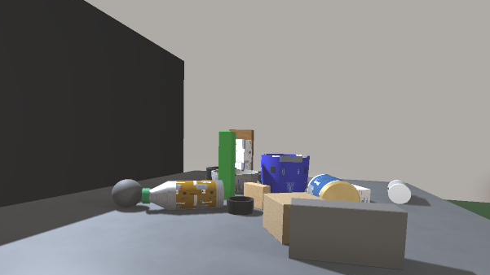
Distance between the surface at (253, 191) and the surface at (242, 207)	72 mm
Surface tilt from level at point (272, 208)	90 degrees
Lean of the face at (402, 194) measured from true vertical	0 degrees
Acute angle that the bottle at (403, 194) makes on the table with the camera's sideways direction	61 degrees
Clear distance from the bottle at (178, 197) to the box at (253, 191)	53 mm
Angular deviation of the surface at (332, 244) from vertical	0 degrees
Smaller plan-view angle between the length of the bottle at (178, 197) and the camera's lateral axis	15 degrees
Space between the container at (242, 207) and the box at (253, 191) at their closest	18 mm
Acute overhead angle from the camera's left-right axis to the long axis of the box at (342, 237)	11 degrees
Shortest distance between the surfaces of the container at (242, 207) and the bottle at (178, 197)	6 mm
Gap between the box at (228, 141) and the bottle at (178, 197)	44 mm
